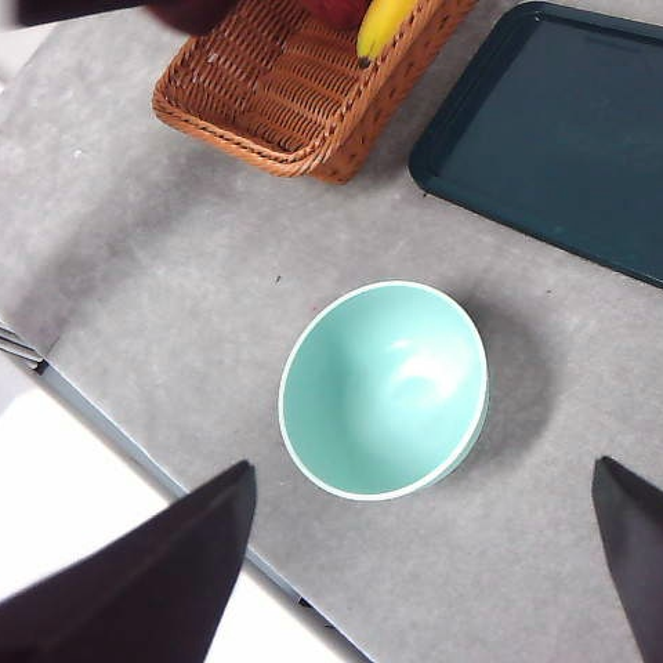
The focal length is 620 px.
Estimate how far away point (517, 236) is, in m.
0.40
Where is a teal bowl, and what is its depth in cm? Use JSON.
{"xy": [383, 390], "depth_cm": 38.5}
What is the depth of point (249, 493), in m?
0.12
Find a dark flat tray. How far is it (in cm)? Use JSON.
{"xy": [648, 152], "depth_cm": 38.0}
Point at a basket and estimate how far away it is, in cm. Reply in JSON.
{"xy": [296, 83], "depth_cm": 51.3}
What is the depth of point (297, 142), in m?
0.49
